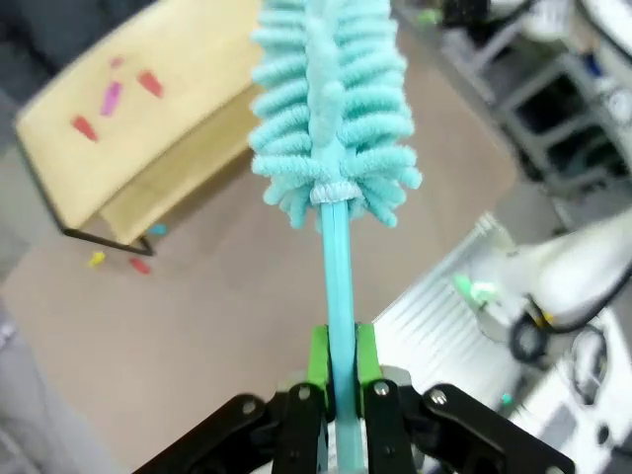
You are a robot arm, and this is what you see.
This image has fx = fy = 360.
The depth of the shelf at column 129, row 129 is thirty-six centimetres.
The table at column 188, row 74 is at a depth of thirty-eight centimetres.
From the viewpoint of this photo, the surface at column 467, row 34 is one hundred eighty-one centimetres away.
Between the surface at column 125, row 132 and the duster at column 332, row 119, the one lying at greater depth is the surface at column 125, row 132.
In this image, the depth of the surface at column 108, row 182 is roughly thirty-five centimetres.
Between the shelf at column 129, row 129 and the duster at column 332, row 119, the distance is thirty-five centimetres.
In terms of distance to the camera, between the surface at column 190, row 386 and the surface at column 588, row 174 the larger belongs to the surface at column 588, row 174.
